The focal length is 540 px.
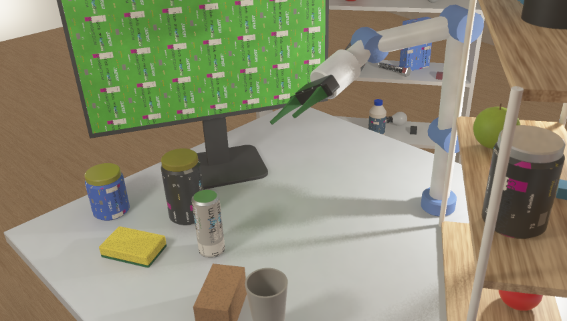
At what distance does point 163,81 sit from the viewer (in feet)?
4.025

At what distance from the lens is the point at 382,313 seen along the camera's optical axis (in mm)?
945

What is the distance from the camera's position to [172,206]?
3.799 feet

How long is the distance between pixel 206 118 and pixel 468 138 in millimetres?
623

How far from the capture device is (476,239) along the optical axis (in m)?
0.710

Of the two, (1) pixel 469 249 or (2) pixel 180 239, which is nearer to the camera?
(1) pixel 469 249

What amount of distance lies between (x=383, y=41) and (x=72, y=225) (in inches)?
30.31

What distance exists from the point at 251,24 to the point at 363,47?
0.297 metres

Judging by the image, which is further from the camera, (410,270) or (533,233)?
(410,270)

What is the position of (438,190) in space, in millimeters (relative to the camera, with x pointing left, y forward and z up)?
(-332, 1164, -65)

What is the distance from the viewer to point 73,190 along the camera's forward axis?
8.530 feet

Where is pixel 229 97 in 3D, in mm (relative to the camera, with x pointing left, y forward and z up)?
(128, 1294, 149)

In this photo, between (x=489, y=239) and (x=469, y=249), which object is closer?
(x=489, y=239)

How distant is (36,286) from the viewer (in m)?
2.033

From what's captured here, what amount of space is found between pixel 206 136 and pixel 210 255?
36.1cm

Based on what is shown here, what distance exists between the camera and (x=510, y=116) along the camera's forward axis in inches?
20.94

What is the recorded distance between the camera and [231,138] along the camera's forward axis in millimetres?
1523
